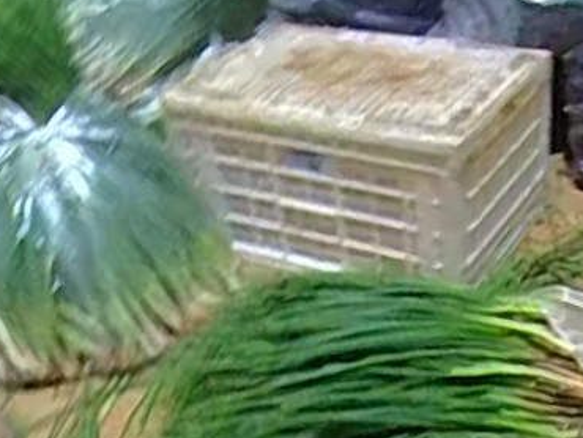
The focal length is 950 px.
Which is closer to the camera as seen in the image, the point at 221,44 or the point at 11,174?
the point at 11,174

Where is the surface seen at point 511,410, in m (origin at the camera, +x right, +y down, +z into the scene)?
(0.235, 0.204, 0.995)

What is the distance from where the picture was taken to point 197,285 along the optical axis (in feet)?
4.753

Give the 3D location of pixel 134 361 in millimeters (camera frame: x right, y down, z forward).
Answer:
(-230, 210, 1396)

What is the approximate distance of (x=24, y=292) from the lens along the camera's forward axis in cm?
138.4

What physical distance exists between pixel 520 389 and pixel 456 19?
0.918 metres

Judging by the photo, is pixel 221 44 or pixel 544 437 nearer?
pixel 544 437

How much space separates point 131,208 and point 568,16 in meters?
0.772

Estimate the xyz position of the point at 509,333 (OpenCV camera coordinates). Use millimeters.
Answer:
(238, 125, 1022)

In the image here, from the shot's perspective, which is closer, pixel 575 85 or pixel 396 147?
pixel 396 147

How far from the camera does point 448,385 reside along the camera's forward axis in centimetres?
100.2

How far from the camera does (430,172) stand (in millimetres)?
1367

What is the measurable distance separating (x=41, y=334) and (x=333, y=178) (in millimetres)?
490

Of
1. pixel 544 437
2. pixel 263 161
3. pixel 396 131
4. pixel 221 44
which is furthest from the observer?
pixel 221 44

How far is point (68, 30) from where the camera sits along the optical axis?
5.190 ft

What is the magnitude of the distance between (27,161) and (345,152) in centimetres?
46.9

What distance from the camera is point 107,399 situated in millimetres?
1404

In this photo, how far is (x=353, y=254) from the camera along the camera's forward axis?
1.511 m

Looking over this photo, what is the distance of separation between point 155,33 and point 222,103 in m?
0.197

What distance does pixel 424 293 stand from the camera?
104.2 cm

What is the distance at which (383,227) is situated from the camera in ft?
4.739

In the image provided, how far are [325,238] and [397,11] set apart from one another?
1.697ft

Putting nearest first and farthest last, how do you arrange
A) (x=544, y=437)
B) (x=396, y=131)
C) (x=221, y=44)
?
1. (x=544, y=437)
2. (x=396, y=131)
3. (x=221, y=44)
